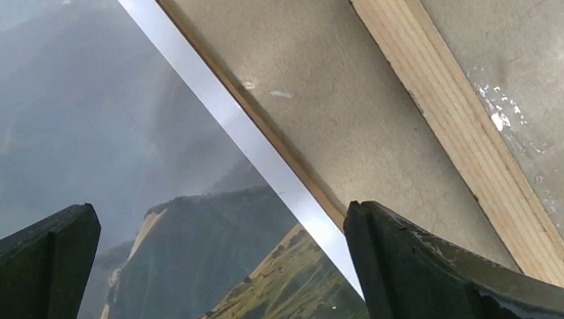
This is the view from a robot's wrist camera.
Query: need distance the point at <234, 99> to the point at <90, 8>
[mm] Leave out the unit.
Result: 67
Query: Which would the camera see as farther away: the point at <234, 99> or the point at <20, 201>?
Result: point at <20, 201>
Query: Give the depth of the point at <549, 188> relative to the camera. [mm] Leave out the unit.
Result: 180
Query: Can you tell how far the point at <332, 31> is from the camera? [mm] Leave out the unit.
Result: 162
